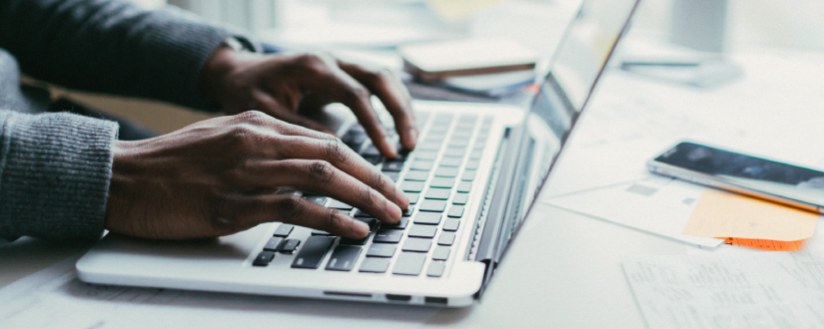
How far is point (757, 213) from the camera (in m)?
0.504
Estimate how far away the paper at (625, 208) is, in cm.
55.2
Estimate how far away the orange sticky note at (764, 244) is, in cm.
47.2
